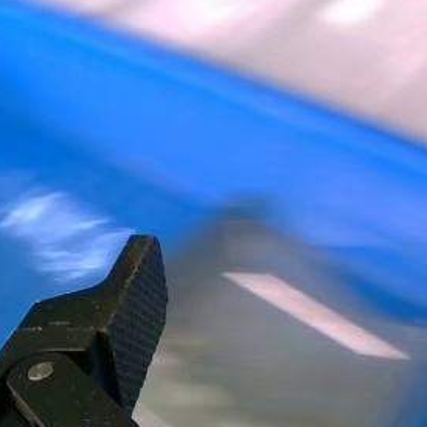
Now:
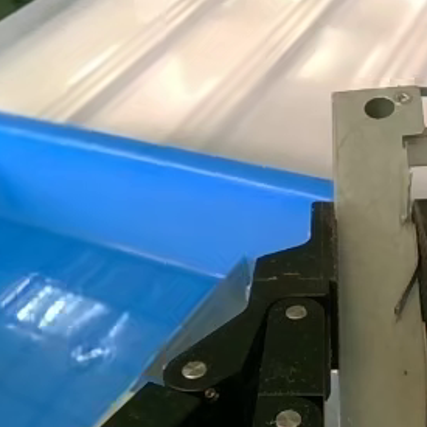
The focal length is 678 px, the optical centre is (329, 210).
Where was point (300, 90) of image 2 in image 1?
[331, 27]
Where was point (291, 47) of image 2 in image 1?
out of view
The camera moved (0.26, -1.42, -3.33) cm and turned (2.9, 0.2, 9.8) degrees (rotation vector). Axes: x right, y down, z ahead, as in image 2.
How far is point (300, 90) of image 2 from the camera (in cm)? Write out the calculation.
In image 1: (331, 27)
Lens distortion: small
Without the rotation = (331, 27) rotated by (-2.9, -0.2, -9.8) degrees = (301, 66)
Parallax in y = 66 - 90 = -24 px
Pixels from centre = 66 - 210 = -144 px
Depth = (focal length · move down - pixels from centre · move ahead) / parallax = (678 · (-1.42) - (-144) · (-3.33)) / (-24) = (-962.76 - 479.52) / (-24) = -1442.28 / (-24) = 60.1 cm
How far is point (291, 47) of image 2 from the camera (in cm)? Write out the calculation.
In image 1: out of view, so can't triangulate
Depth ≈ 66.3 cm
